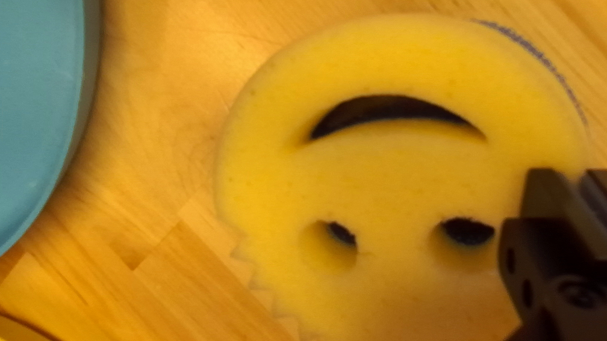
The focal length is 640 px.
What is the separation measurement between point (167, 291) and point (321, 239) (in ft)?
0.311

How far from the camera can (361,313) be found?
0.180m

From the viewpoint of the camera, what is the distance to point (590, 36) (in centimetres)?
17.4

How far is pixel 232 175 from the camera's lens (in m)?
0.170

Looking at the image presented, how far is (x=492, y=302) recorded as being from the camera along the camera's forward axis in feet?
0.548

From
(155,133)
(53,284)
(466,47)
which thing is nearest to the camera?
(466,47)

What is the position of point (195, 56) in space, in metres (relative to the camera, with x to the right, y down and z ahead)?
(-0.036, -0.037, 0.217)

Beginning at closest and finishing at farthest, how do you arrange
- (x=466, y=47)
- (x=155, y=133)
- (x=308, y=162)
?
(x=466, y=47) < (x=308, y=162) < (x=155, y=133)

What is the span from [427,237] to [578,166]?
40 mm

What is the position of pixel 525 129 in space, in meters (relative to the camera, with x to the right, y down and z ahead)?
(0.050, -0.009, 0.146)

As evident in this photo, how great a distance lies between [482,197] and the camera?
156 mm

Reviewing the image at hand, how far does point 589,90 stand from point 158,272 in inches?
6.46

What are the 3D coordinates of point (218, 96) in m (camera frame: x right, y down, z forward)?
(-0.029, -0.025, 0.218)

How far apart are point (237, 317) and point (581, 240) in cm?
14.9

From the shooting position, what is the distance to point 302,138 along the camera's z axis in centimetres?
16.3

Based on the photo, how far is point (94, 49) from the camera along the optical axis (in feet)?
0.718

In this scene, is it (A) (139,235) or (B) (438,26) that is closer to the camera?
(B) (438,26)

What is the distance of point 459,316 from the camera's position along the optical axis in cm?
17.2

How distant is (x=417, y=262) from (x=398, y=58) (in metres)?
0.055

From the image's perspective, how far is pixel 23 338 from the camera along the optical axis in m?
0.269

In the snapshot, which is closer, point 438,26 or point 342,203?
point 438,26

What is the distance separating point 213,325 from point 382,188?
0.379ft

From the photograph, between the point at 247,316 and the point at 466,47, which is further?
the point at 247,316
